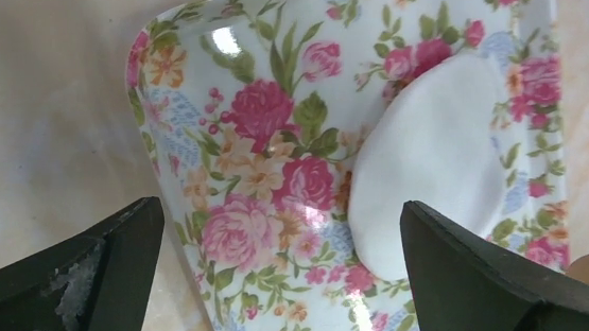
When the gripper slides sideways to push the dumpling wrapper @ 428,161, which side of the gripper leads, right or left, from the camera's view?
right
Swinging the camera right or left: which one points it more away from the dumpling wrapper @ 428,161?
left
